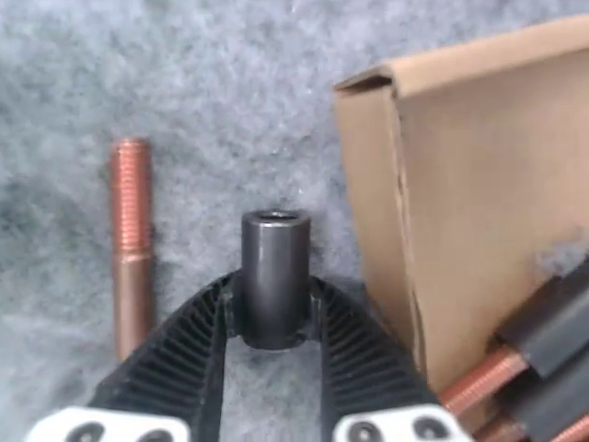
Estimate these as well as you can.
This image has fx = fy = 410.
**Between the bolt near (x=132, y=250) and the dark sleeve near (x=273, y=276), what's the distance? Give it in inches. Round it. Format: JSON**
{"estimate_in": 2}

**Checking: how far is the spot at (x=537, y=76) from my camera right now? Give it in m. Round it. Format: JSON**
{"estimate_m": 0.15}

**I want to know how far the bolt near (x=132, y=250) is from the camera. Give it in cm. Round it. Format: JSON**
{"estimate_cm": 13}

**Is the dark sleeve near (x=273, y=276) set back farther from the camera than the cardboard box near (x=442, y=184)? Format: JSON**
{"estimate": false}

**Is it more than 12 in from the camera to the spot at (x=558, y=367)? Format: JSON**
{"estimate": false}

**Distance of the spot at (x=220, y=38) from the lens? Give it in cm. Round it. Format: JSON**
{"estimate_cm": 13}

